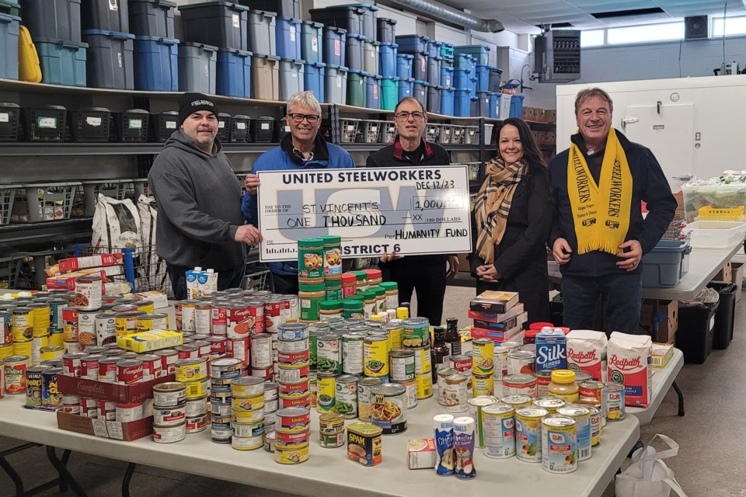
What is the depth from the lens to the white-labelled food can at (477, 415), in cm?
181.4
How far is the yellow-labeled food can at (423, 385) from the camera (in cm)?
210.5
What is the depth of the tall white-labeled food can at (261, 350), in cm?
205.9
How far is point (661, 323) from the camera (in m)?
4.699
